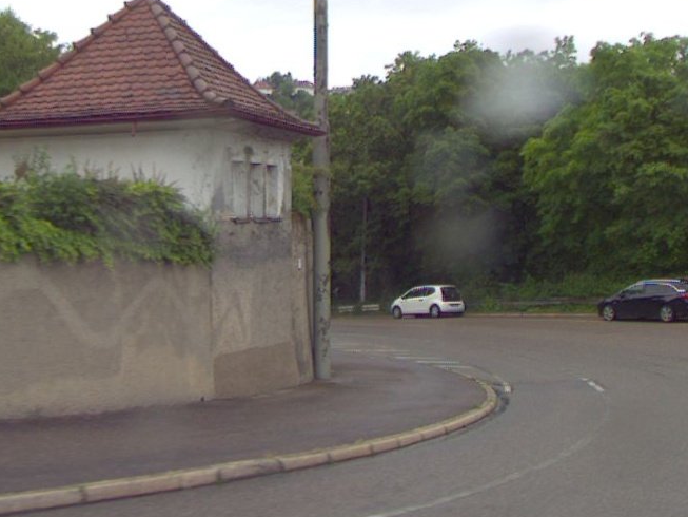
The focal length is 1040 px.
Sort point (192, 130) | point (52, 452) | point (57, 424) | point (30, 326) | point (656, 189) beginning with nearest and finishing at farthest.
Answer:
point (52, 452)
point (57, 424)
point (30, 326)
point (192, 130)
point (656, 189)

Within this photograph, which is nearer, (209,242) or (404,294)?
(209,242)

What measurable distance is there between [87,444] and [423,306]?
41.0 metres

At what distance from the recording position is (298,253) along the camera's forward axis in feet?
65.3

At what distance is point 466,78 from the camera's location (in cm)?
5322

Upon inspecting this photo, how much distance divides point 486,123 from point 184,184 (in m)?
41.5

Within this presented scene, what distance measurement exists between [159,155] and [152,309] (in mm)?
2309

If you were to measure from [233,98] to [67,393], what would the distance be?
17.8ft

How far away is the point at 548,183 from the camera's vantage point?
51042 mm

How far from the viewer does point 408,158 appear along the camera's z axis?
53831 mm

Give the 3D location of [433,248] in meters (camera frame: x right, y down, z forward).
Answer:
(4.38, -0.47, 55.16)

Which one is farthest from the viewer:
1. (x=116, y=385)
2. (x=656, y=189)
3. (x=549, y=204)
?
(x=549, y=204)

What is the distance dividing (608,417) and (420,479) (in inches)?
249

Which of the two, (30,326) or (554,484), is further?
(30,326)

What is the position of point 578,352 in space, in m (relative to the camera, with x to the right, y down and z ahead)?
(5.65, 2.24, 27.33)

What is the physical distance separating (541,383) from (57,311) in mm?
11476

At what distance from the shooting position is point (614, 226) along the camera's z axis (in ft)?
154

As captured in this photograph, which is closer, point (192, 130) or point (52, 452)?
point (52, 452)

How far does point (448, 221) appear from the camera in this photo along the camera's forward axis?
52003mm

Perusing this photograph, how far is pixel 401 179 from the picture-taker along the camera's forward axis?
54.7m

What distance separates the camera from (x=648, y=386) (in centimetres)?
1929

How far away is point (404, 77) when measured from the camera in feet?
196

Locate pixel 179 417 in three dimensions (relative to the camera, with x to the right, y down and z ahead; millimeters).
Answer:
(-1845, 1717, 11515)
